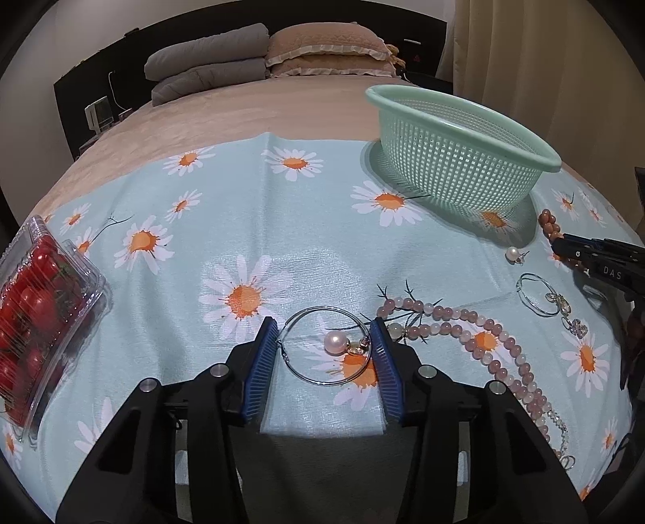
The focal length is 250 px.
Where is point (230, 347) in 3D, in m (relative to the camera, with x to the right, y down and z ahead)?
(-0.044, 0.041, 0.110)

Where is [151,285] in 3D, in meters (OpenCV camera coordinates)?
(-0.108, 0.015, 0.131)

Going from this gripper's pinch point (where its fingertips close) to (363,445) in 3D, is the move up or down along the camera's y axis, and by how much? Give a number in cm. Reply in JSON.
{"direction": "down", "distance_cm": 3.9}

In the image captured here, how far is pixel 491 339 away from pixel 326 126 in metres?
0.32

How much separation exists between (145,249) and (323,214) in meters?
0.14

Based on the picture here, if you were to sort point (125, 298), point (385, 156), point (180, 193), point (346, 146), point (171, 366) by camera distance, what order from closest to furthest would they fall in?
1. point (171, 366)
2. point (125, 298)
3. point (180, 193)
4. point (385, 156)
5. point (346, 146)

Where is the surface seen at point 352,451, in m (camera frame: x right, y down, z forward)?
(0.012, 0.076, 0.078)

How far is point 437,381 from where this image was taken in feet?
0.23

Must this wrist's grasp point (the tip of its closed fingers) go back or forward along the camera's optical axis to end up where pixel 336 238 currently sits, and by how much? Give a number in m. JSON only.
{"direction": "forward", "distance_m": 0.029}

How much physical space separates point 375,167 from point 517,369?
0.21m

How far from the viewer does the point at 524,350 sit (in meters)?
0.10

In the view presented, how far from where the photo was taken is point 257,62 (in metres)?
0.90

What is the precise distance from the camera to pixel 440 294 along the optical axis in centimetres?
13.4

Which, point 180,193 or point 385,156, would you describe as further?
point 385,156

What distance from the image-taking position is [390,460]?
7.4cm

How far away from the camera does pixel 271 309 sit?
0.415ft

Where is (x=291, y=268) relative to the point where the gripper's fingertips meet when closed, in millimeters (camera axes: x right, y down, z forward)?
(-17, -31, 13)

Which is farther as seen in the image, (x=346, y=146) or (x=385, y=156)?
(x=346, y=146)

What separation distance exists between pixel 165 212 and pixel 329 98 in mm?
457

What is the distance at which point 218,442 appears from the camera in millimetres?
46

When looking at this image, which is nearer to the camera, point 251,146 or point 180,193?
point 180,193

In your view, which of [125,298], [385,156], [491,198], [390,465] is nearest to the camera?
[390,465]

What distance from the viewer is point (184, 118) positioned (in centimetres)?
44.1

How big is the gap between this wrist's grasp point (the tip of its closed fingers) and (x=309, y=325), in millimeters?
12

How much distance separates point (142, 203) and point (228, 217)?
113mm

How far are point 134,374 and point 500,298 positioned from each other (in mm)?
219

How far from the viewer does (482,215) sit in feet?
0.62
